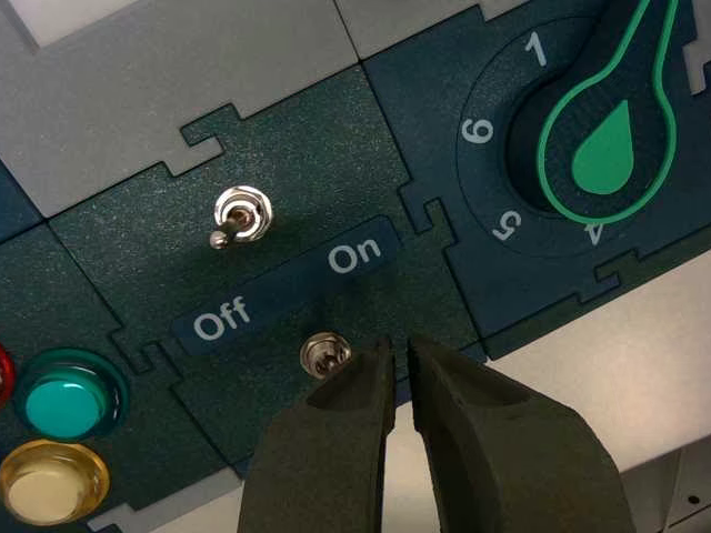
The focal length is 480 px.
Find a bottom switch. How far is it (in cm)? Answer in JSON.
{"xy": [324, 355], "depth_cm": 15.6}
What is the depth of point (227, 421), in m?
0.161
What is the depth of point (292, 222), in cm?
14.4
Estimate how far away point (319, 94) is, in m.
0.134
